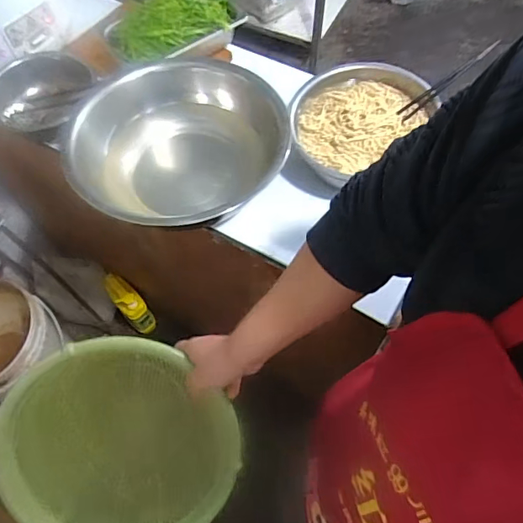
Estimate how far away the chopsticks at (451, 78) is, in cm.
79.7
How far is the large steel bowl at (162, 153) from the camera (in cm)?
80.7
